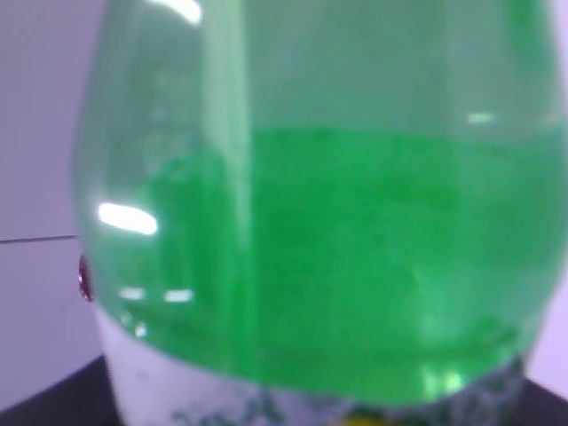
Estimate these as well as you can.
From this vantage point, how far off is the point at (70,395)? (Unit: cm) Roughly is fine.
about 7 centimeters

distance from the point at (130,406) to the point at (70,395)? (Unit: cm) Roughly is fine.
about 1 centimeter

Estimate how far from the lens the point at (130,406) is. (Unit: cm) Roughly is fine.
about 7 centimeters

